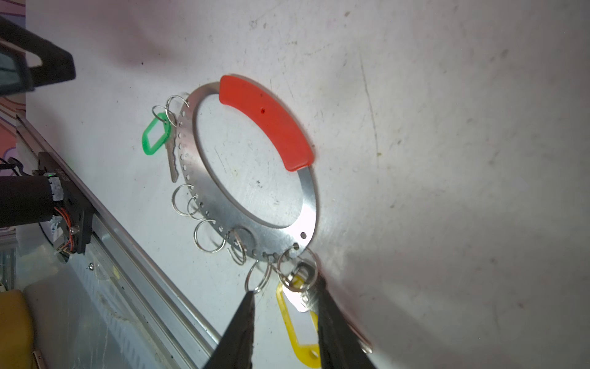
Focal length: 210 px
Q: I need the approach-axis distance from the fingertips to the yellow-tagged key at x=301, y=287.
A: 1.8 cm
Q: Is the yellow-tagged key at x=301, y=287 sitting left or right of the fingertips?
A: right
